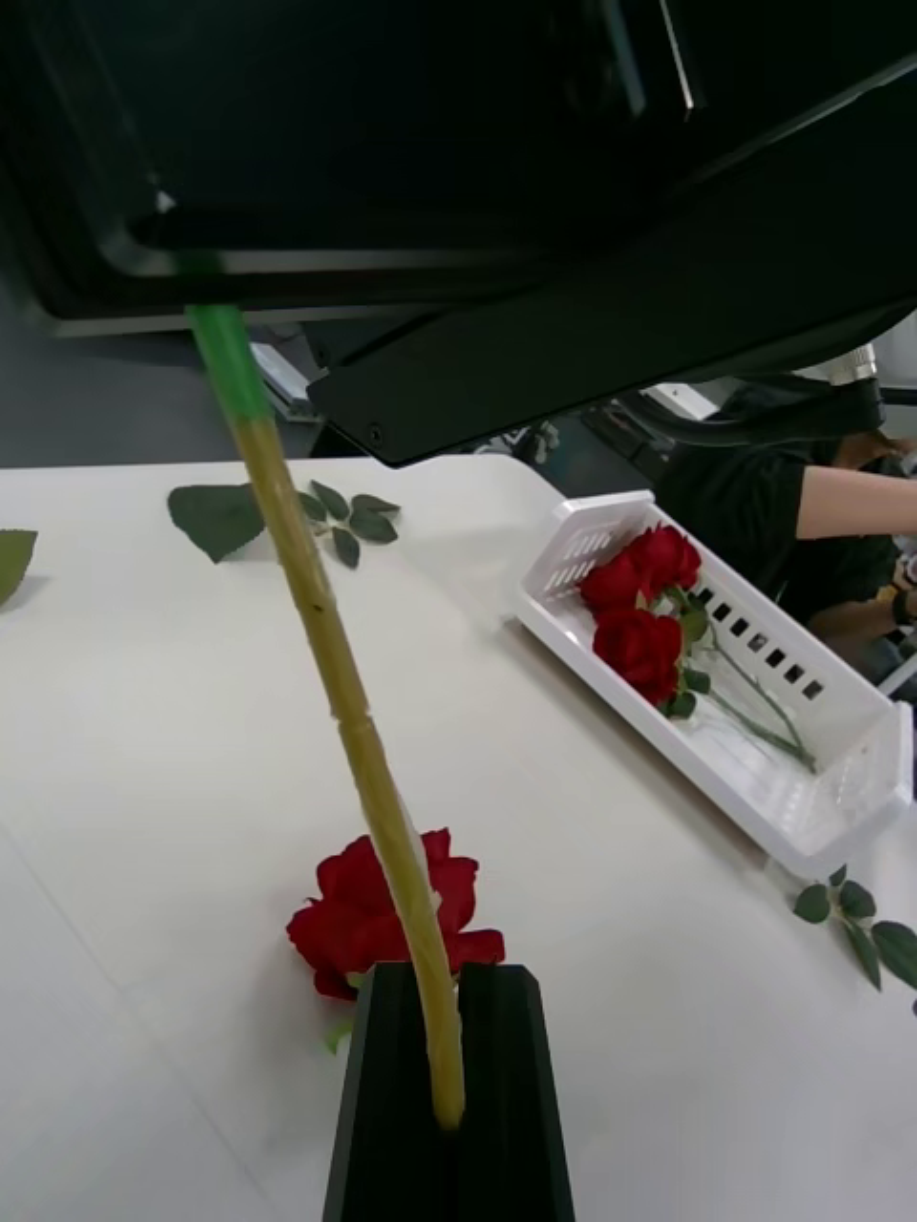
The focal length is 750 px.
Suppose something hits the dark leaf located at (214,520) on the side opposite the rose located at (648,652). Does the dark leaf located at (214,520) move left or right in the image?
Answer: right
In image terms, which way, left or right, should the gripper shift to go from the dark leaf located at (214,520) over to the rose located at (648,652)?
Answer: right
